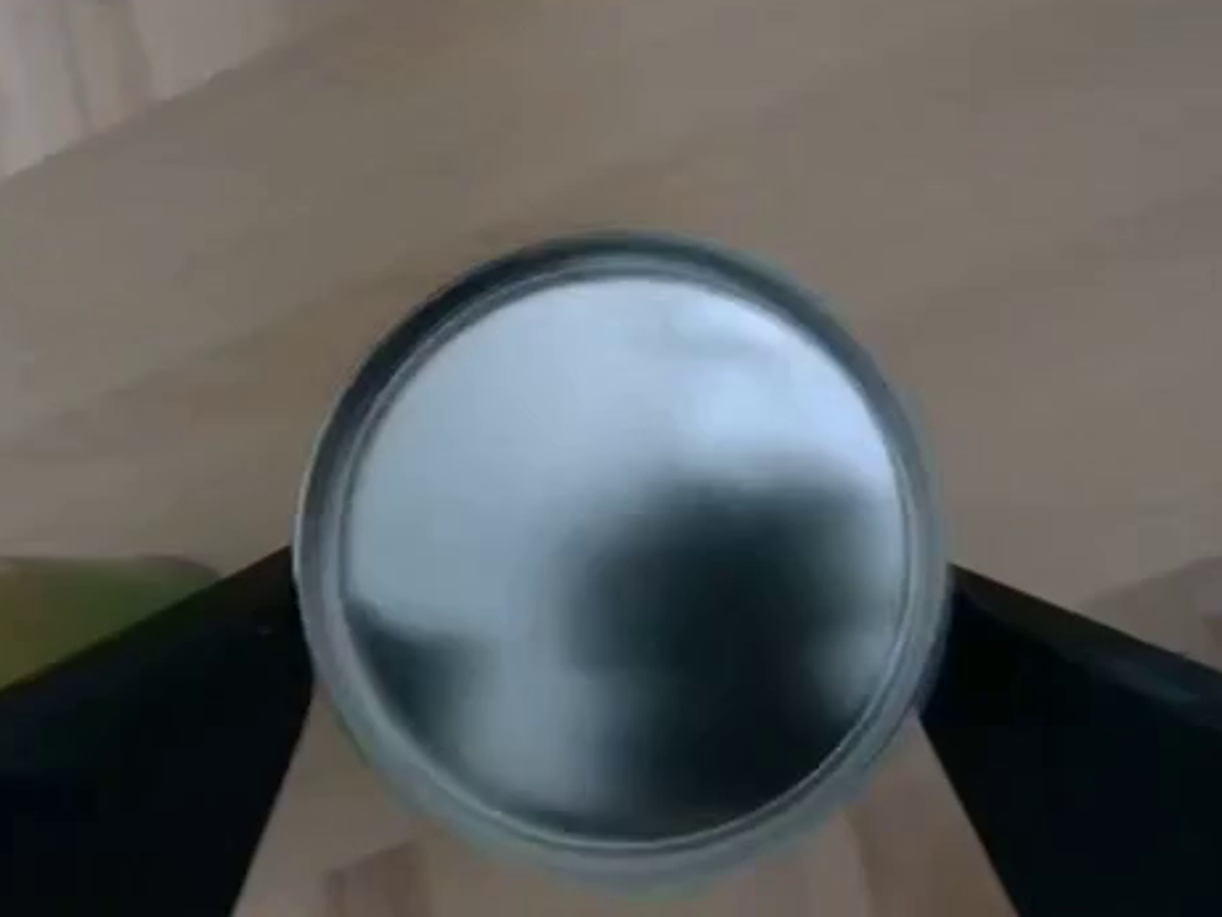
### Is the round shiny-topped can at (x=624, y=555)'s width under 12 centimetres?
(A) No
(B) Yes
(B)

